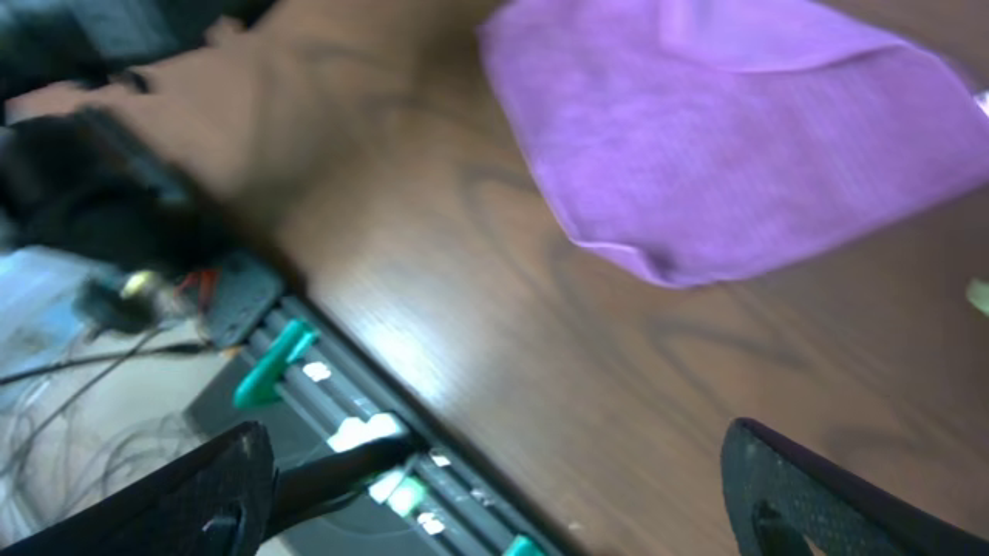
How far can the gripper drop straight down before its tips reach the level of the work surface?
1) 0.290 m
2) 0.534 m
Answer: 1
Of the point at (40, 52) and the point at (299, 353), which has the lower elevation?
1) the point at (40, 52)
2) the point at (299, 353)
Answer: 2
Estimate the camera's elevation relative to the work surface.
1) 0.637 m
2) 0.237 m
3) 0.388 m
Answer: 3
